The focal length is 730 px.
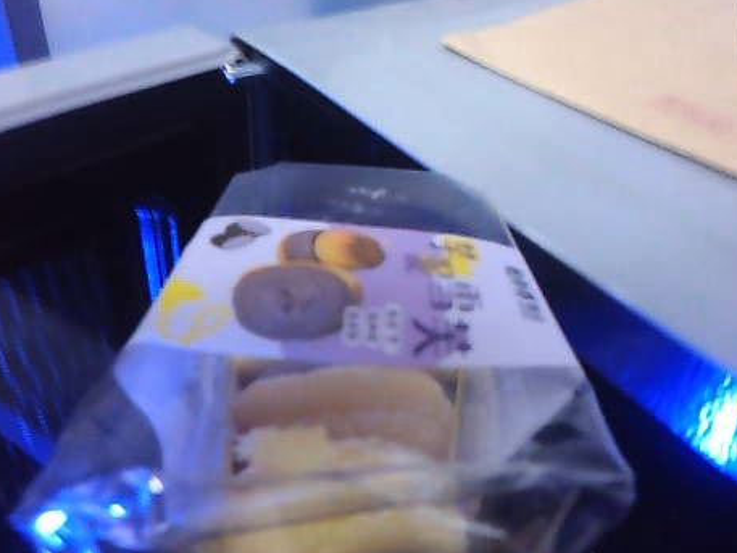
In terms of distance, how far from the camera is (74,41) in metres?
0.386

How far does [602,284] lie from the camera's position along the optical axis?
0.164 m

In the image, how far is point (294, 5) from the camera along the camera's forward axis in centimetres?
45.7

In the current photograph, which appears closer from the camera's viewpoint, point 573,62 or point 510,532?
point 510,532

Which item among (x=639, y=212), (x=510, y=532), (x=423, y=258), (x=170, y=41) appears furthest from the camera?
(x=170, y=41)

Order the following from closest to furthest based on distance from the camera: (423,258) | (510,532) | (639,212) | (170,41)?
1. (510,532)
2. (423,258)
3. (639,212)
4. (170,41)

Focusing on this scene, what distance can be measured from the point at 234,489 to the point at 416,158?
0.448 feet

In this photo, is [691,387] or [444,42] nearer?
[691,387]

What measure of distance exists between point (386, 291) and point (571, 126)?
136mm

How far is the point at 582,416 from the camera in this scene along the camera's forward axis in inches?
3.66

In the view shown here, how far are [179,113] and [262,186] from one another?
119mm

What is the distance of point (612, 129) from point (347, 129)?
0.270 feet

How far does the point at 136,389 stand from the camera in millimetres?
93

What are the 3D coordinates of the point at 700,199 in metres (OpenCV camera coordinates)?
(0.090, -0.021, 0.194)

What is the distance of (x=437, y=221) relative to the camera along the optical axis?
13.4 cm

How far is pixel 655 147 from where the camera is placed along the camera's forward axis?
0.706 feet

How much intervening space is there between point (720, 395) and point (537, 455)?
0.260 feet

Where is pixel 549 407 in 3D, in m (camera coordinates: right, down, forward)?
(0.023, 0.017, 0.094)

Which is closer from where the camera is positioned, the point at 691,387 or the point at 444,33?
the point at 691,387

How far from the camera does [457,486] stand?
0.084 m

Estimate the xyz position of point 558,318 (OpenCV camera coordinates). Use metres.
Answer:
(0.046, 0.010, 0.176)

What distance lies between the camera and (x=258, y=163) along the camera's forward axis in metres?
0.275

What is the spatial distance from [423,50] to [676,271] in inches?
5.28
